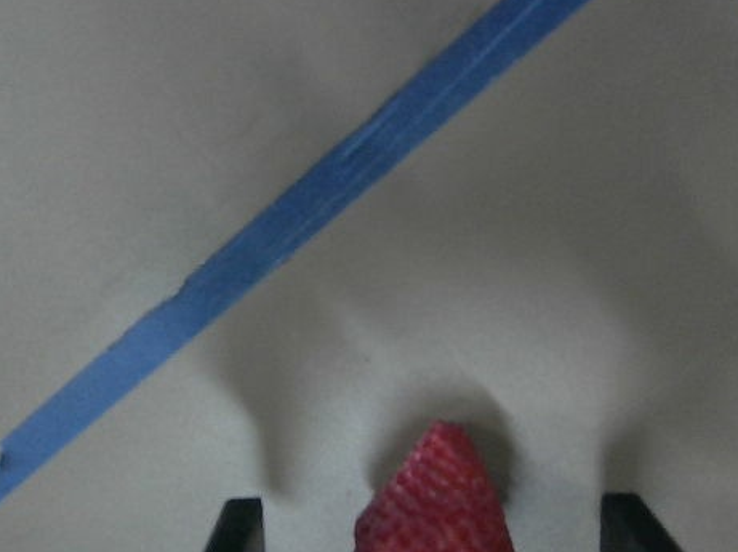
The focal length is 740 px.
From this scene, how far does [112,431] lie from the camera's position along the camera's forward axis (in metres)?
0.161

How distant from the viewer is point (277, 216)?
0.143m

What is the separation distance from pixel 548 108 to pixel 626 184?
0.020 metres

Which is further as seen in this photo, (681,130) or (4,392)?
(4,392)

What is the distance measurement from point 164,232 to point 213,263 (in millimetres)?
11

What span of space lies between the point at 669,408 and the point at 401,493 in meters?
0.055

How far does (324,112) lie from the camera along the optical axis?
0.137 meters

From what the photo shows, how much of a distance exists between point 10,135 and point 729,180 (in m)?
0.135

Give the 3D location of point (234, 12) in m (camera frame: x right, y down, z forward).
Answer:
(-0.024, -0.048, 0.133)

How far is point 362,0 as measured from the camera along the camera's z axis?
0.131 metres

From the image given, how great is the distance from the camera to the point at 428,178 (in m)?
0.138

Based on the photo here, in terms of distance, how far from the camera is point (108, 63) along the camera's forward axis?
13.8 cm

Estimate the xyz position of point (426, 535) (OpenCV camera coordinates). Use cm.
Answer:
(1.0, 4.6, 13.2)

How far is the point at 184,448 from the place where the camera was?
0.525 ft

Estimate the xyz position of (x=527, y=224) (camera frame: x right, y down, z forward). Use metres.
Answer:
(0.030, -0.010, 0.139)

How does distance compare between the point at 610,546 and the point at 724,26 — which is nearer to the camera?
the point at 724,26

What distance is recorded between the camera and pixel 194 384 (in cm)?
15.6

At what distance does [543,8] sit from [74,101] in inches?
3.48

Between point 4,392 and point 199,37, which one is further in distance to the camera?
point 4,392

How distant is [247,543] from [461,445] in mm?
44

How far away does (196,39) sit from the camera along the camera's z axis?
0.136m
